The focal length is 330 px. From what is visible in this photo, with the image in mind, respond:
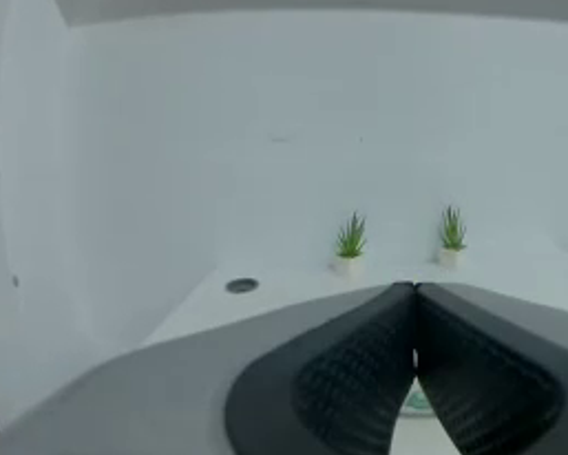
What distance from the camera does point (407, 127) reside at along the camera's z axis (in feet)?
2.16

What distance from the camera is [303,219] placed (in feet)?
2.51

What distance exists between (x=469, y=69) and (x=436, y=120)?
0.471 feet

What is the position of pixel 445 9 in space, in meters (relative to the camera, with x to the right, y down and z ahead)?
(0.331, -0.474, 0.564)

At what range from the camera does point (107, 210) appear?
34.44 inches

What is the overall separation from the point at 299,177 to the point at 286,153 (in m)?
0.06

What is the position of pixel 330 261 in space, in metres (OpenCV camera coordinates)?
(0.101, 0.078, 0.777)

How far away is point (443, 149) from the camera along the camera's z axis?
2.145ft

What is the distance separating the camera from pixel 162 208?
0.83 meters

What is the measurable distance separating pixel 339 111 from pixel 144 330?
75.0 cm

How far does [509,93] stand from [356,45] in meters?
0.37

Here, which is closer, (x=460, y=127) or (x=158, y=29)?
(x=460, y=127)

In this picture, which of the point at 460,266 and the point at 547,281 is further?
the point at 460,266

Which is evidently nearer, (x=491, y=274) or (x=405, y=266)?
(x=491, y=274)

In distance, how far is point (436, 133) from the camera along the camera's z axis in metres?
0.65

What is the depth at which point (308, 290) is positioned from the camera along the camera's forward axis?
27.08 inches

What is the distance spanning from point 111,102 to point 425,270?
82.6cm

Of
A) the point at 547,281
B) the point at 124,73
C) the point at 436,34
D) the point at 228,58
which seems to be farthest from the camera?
the point at 124,73

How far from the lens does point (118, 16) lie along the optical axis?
2.443ft

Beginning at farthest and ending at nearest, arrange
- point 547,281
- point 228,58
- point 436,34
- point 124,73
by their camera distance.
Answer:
point 124,73
point 228,58
point 436,34
point 547,281

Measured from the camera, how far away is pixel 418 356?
0.11m

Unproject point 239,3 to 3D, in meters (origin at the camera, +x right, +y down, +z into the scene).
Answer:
(-0.133, -0.485, 0.668)

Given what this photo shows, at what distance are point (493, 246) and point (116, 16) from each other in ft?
3.54
